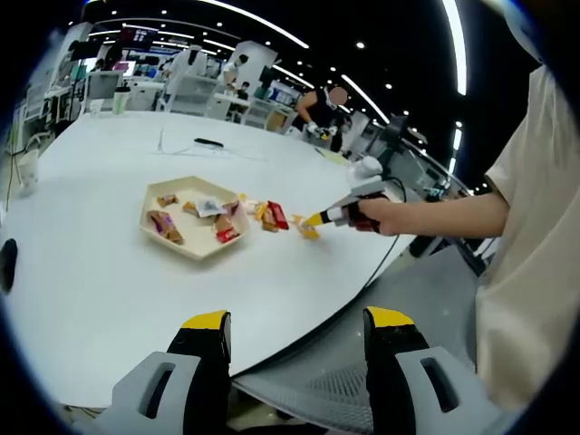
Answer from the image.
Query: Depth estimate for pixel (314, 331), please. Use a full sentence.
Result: The depth of pixel (314, 331) is 0.264 m.
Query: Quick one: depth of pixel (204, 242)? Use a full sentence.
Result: The distance between the lens and pixel (204, 242) is 0.293 m.
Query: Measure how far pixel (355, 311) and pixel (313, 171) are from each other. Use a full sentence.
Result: From pixel (355, 311) to pixel (313, 171) it is 0.729 m.
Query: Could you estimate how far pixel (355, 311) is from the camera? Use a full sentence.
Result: The distance between the lens and pixel (355, 311) is 0.334 m.
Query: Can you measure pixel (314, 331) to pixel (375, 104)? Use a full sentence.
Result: In the real scene, pixel (314, 331) and pixel (375, 104) are separated by 5.776 m, point to point.
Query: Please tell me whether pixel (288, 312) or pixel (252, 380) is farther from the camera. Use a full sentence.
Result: Between pixel (288, 312) and pixel (252, 380), the more distant from the lens is pixel (288, 312).
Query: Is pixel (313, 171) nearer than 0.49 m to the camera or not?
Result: Nope
